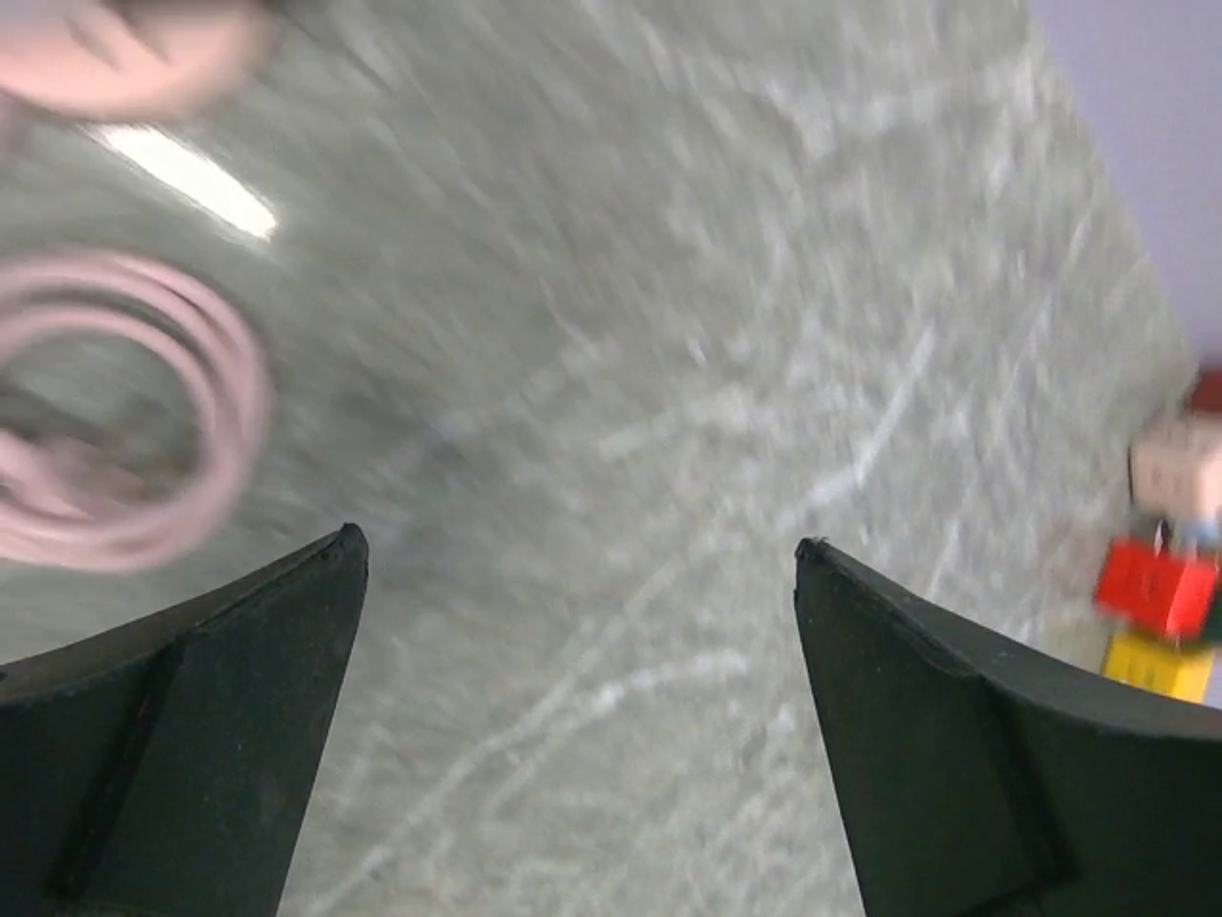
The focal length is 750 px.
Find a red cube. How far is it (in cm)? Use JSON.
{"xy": [1159, 593], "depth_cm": 58.3}
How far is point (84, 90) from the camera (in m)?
0.198
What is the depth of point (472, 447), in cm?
31.1
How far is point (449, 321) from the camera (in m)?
0.293
